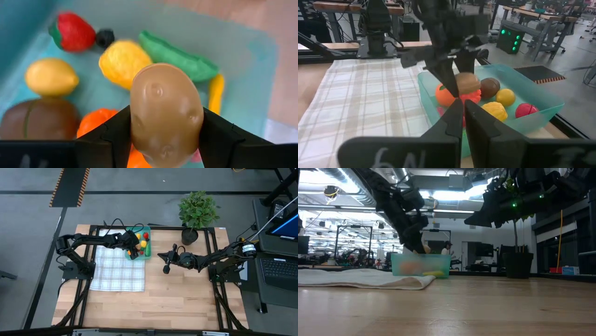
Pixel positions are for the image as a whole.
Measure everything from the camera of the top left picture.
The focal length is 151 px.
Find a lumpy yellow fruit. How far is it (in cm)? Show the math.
Pixel: (123, 60)
Endpoints: (109, 80), (138, 45)
Apparent size = √((138 - 109)² + (80 - 45)²) = 45 px
Physical size ≈ 4.4 cm
Distance from the camera = focal length × physical size / apparent size = 151 × 4.4 / 45 = 14.8 cm
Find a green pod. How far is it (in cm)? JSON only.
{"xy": [179, 58], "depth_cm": 16.2}
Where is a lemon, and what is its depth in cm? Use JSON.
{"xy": [50, 77], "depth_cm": 14.0}
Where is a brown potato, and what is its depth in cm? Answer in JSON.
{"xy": [165, 112], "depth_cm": 7.4}
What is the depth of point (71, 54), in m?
0.194
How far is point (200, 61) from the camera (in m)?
0.160
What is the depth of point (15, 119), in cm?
11.9
